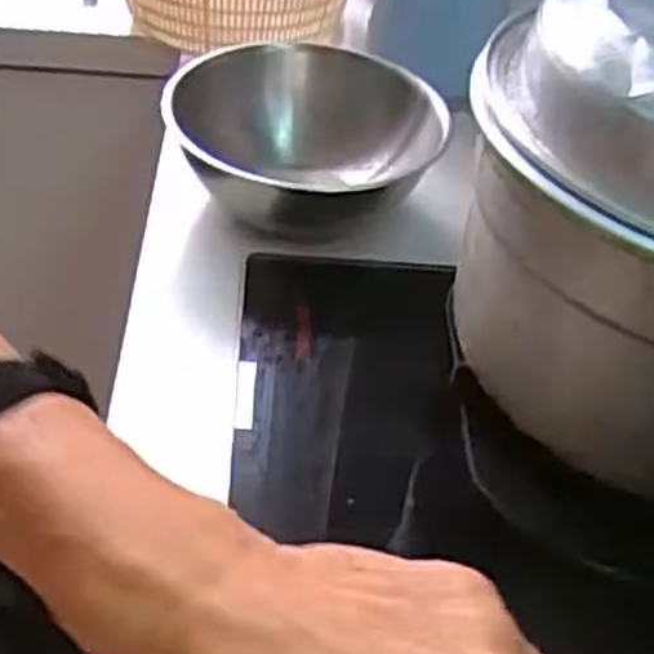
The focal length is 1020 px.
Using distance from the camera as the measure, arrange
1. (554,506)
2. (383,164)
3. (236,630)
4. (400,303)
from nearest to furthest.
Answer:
1. (236,630)
2. (554,506)
3. (400,303)
4. (383,164)

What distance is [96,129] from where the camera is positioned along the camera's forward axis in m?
1.120

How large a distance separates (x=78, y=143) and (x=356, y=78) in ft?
1.355

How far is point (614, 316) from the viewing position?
0.459m

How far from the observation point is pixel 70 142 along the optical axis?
1.130 metres

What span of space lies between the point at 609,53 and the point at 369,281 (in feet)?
1.070

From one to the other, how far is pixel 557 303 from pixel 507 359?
0.057 m

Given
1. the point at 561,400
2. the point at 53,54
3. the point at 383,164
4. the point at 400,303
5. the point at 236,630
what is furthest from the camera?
the point at 53,54

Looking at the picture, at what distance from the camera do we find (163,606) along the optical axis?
9.68 inches

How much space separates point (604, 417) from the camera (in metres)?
0.491

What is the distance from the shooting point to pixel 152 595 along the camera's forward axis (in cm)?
24.7

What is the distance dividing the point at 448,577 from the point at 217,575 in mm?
62

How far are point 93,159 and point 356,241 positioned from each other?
465 millimetres

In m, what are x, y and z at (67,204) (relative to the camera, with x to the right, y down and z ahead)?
(-0.301, -0.143, 1.167)

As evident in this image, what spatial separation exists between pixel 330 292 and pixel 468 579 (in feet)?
1.621

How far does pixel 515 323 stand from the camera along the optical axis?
52.3 cm

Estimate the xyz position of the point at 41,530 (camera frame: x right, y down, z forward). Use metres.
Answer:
(-0.072, 0.051, 0.260)

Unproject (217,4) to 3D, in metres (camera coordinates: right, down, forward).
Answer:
(-0.105, -0.309, 0.953)

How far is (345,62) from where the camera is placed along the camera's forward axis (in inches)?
33.83

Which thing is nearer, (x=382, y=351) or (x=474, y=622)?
(x=474, y=622)

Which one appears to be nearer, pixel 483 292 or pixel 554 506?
pixel 483 292

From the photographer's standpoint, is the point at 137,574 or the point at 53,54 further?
the point at 53,54

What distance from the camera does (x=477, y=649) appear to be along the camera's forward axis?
0.245 metres
